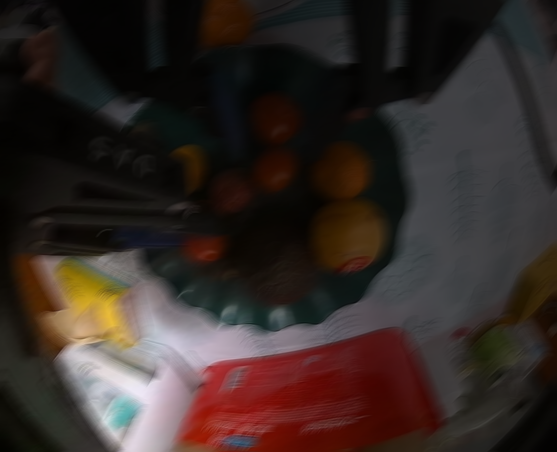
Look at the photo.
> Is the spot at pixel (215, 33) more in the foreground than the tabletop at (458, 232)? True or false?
true
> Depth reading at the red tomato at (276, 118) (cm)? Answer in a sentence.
The photo places the red tomato at (276, 118) at a depth of 12.9 centimeters.
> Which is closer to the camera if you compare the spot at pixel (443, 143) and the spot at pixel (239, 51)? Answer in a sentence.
Comparing the spot at pixel (443, 143) and the spot at pixel (239, 51), the smaller distance from the camera belongs to the spot at pixel (239, 51).
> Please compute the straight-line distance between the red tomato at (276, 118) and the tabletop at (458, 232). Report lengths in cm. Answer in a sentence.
The actual distance between the red tomato at (276, 118) and the tabletop at (458, 232) is close to 21.0 centimeters.
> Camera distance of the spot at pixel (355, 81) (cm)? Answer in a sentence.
Judging by eye, the spot at pixel (355, 81) is 6.2 centimeters from the camera.
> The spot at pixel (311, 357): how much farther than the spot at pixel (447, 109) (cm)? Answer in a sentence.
The depth gap between the spot at pixel (447, 109) and the farther spot at pixel (311, 357) is 9.8 centimeters.
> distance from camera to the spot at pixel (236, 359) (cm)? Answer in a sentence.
Seen from the camera, the spot at pixel (236, 359) lies at a depth of 27.5 centimeters.
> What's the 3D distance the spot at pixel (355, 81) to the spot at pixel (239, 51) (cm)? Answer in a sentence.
The estimated distance from the spot at pixel (239, 51) to the spot at pixel (355, 81) is 10.2 centimeters.
